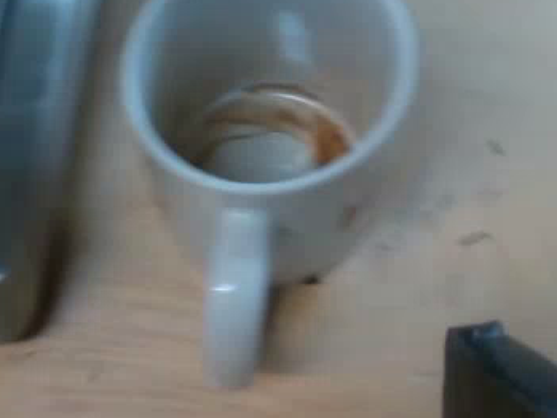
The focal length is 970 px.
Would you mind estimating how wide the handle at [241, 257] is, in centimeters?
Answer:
Approximately 1.7 cm
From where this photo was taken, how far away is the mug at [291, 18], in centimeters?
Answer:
Approximately 33.0 cm
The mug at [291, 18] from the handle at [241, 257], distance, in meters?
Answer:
Approximately 0.098 m
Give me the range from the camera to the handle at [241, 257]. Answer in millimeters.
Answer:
Approximately 276 mm
